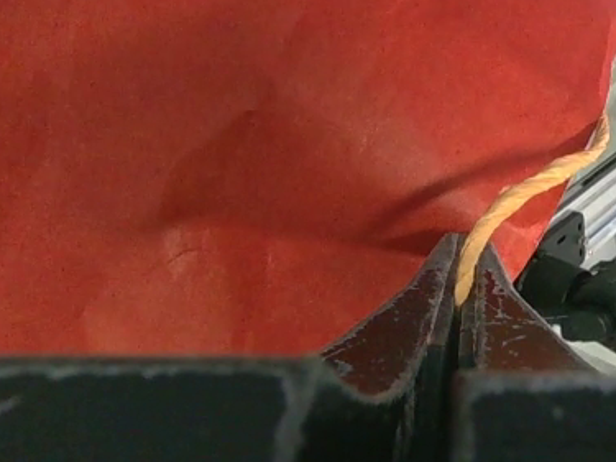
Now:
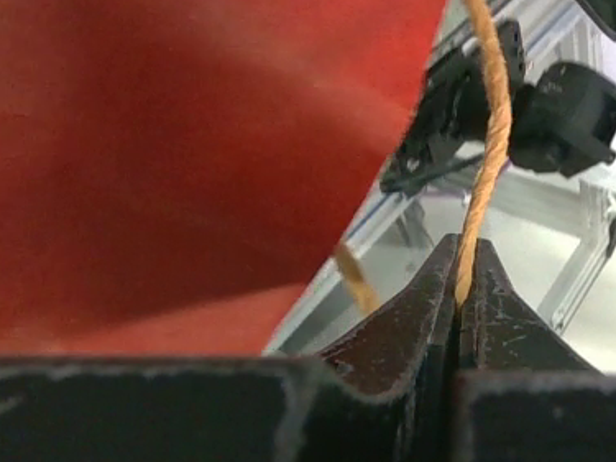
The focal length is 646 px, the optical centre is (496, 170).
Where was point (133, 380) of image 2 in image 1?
on the gripper
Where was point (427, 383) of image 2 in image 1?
on the gripper
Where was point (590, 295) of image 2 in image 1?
out of view
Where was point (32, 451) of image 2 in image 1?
on the gripper
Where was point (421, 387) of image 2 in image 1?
on the gripper
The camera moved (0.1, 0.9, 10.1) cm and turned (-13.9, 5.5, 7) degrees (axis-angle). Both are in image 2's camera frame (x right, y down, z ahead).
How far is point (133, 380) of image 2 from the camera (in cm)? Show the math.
Match in image 1: it moves with the camera, so can't triangulate
Estimated depth ≈ 3.4 cm
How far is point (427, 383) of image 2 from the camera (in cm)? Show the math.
Match in image 1: it moves with the camera, so can't triangulate
Estimated depth ≈ 7.3 cm
